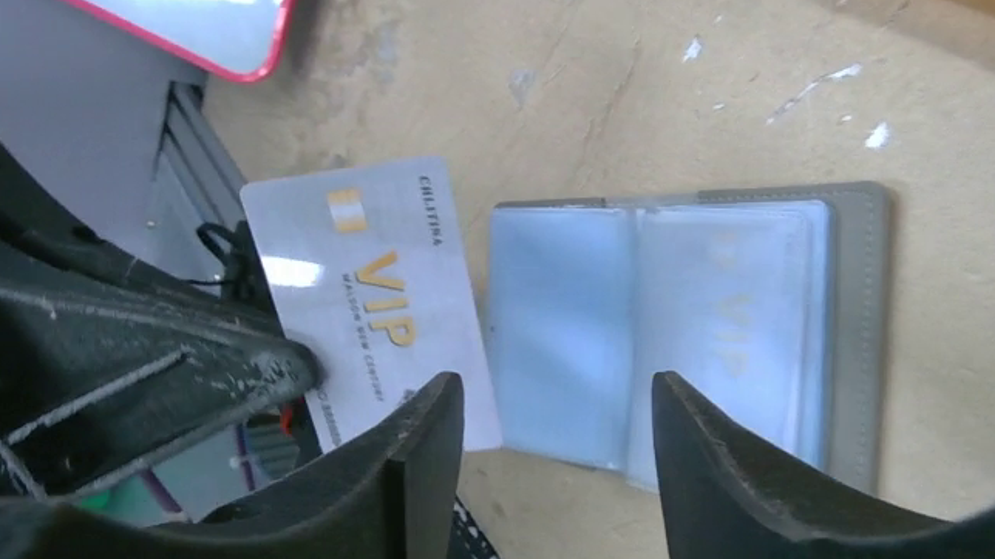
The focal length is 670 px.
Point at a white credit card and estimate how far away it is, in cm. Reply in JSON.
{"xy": [353, 227], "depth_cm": 16.8}
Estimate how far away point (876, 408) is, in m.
0.186
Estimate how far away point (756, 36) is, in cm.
20.9
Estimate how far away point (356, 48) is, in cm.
37.1
